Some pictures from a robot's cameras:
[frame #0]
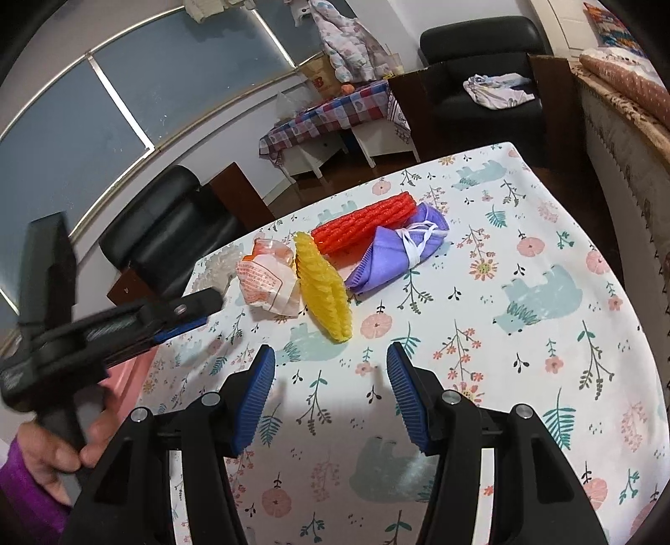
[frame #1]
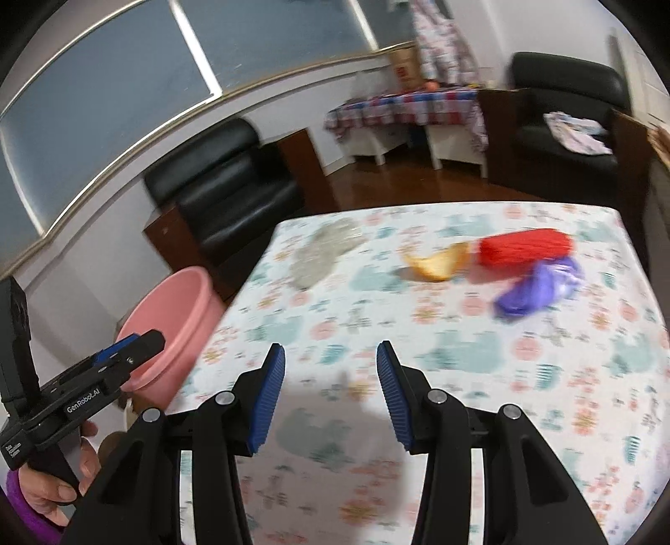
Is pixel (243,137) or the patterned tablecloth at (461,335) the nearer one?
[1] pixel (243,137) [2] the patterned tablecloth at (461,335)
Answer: 2
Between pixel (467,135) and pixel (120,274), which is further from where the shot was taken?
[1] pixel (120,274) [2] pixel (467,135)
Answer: 1
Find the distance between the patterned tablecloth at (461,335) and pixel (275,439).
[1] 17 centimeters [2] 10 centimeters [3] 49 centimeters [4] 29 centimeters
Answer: 1
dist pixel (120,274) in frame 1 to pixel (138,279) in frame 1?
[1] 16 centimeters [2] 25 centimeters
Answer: 1
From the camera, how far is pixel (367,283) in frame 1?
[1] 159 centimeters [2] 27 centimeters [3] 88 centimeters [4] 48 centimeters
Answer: 2
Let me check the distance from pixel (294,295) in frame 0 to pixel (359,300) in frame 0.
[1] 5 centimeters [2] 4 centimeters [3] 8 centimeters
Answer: 1
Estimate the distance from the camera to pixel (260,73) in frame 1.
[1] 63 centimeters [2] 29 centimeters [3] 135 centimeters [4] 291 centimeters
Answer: 3
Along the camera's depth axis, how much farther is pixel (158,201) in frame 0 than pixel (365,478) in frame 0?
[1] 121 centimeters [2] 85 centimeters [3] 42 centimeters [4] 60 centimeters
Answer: 1
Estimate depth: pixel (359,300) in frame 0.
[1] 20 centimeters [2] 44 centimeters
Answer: 1
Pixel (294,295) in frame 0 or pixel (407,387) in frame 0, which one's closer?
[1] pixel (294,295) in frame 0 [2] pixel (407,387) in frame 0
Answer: 2
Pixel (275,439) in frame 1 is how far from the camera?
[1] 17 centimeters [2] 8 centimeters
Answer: 1
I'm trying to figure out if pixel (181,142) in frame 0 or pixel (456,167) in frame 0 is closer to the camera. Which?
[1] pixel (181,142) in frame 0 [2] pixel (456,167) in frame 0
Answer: 2
